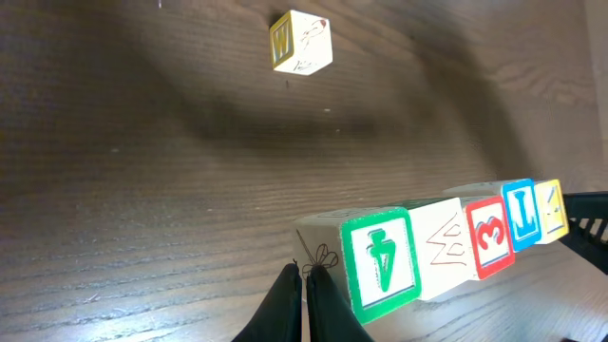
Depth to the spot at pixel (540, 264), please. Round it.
46 cm
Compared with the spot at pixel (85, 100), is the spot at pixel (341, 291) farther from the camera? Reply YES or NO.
NO
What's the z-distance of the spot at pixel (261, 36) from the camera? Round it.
21 cm
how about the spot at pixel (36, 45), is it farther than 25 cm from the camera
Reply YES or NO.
NO
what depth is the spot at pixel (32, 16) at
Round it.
14 cm
